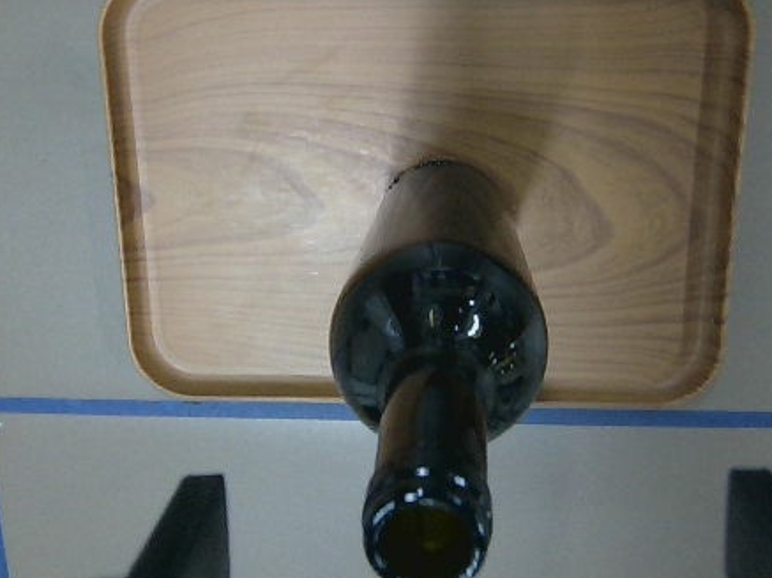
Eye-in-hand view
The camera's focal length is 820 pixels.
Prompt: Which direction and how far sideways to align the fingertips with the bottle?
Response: Left: 0.3 cm

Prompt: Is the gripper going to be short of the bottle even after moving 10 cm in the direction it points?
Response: No

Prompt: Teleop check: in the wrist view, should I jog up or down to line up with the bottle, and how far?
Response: Up: 0.8 cm

